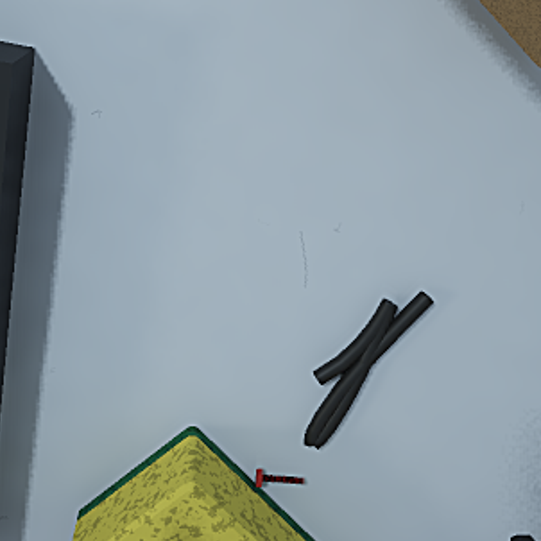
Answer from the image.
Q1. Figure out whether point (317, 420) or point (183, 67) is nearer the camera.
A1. Point (183, 67)

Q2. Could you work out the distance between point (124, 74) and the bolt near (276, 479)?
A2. 16 cm

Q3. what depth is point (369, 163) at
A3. 29 cm

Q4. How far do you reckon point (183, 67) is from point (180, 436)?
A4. 13 cm

